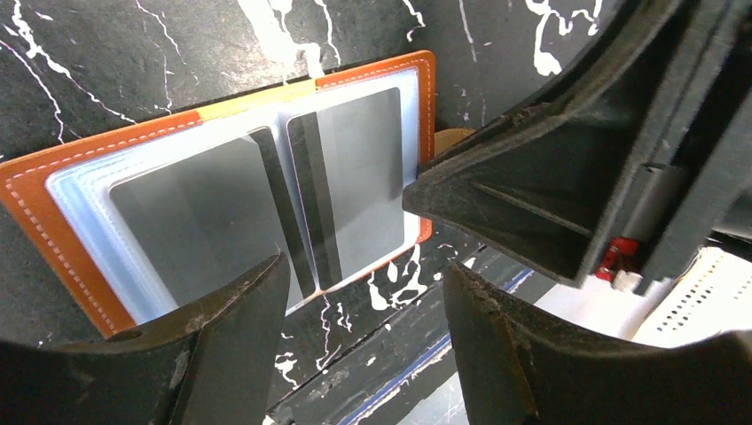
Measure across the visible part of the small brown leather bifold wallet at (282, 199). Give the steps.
Actual size ≈ 15.7 cm
Endpoints: (48, 261), (427, 161)
Apparent size = √((427 - 48)² + (261 - 161)²) = 392 px
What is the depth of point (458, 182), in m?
0.15
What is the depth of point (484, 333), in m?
0.10
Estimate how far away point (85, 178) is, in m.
0.12
